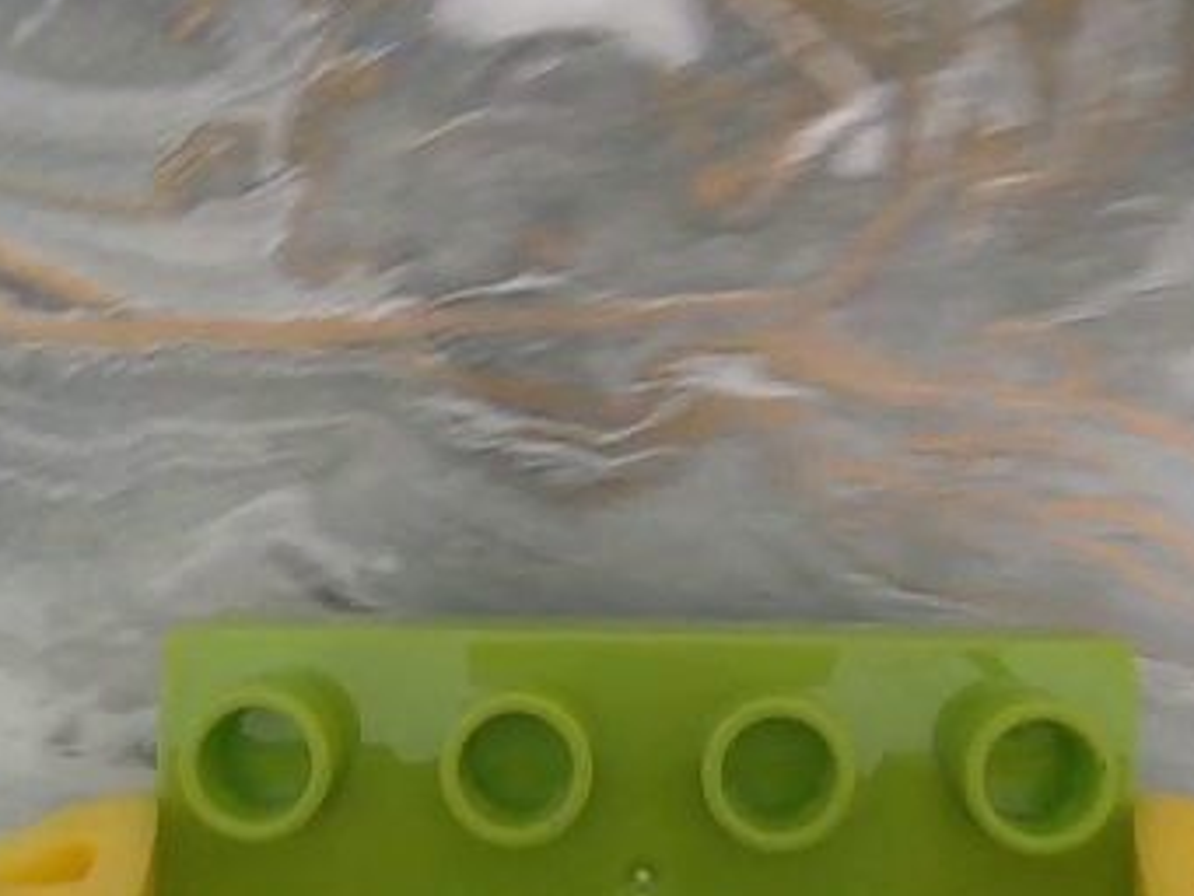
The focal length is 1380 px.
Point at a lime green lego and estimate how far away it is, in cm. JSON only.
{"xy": [575, 876], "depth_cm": 8.0}
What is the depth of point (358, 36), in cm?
11.3
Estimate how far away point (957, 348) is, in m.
0.114
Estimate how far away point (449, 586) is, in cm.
11.1
